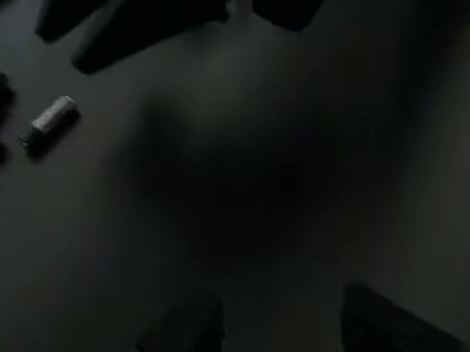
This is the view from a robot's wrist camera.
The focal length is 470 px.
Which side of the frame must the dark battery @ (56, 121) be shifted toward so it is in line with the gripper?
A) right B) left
A) right
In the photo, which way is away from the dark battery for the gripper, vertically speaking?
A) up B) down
B) down
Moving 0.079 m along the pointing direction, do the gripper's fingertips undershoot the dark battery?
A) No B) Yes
B) Yes
